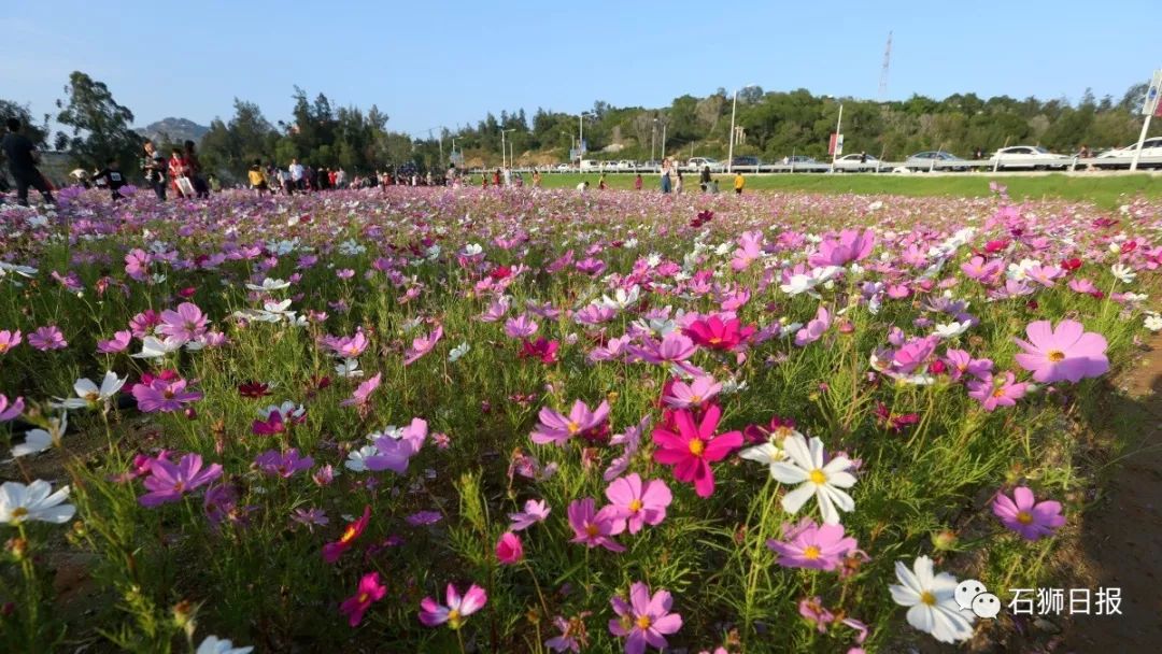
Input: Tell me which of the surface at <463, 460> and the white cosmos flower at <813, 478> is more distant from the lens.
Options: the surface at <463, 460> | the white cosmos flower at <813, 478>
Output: the surface at <463, 460>
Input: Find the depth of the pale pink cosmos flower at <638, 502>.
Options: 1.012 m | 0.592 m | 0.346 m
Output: 0.592 m
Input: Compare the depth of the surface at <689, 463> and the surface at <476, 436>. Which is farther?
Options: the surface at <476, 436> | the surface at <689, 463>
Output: the surface at <476, 436>
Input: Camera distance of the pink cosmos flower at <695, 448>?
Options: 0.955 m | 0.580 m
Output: 0.580 m
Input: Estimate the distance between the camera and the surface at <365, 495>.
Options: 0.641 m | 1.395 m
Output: 0.641 m
